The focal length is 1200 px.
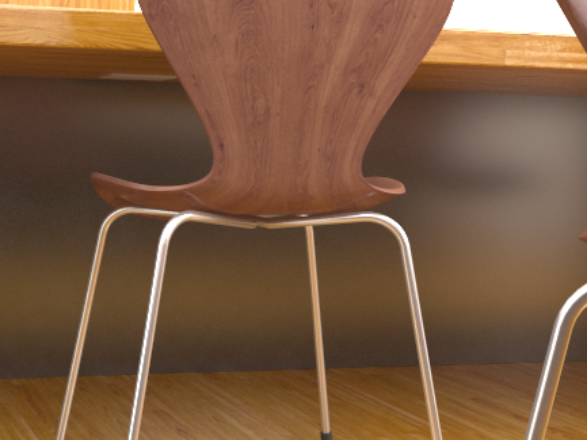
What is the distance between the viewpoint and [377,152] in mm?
2427

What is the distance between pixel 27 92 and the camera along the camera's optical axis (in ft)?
7.07

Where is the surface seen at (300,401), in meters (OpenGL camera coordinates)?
(0.01, -0.31, -2.10)

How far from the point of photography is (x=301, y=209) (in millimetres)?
1437

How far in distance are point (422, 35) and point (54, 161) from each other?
38.0 inches

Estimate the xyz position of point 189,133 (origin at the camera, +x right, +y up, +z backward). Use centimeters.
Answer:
(-20, 16, -228)

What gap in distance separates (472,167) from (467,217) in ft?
0.34

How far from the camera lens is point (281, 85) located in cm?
136

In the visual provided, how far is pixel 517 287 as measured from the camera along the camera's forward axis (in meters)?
2.57

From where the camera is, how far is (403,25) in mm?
1411

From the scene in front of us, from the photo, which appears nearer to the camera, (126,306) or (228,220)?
(228,220)

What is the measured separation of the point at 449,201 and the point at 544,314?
1.08 ft

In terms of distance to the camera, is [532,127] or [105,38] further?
[532,127]

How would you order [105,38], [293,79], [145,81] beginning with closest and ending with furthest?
[293,79]
[105,38]
[145,81]

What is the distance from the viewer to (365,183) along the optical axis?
1.44 meters

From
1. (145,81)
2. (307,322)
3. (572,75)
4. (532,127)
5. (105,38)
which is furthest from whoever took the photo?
(532,127)

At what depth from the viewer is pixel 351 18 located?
54.2 inches

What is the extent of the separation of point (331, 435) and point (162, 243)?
575 millimetres

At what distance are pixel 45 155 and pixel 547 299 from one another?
1.10m

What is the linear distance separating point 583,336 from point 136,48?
4.84 ft

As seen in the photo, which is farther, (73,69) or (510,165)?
(510,165)

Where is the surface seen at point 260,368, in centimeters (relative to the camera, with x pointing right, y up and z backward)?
(-6, -29, -237)

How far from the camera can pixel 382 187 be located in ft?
5.13
